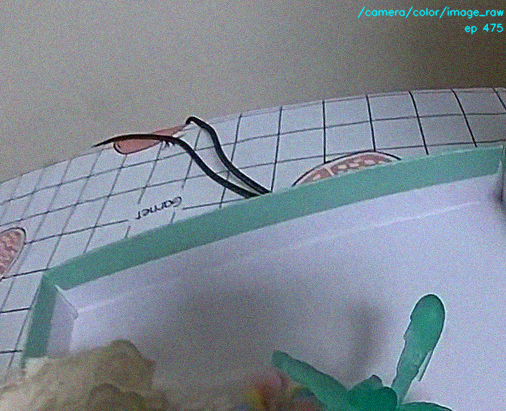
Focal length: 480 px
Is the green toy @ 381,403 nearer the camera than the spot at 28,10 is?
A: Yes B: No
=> A
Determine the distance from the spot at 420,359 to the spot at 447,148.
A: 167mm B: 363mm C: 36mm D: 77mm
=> A
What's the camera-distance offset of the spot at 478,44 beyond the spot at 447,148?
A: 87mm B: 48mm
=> A
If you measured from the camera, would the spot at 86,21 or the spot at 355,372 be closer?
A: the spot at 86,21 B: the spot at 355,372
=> B
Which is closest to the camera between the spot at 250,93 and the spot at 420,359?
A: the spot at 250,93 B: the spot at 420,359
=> B
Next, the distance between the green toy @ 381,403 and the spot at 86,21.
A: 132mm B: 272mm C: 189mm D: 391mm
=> D
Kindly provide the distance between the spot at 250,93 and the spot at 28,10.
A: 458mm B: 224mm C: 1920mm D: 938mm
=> B
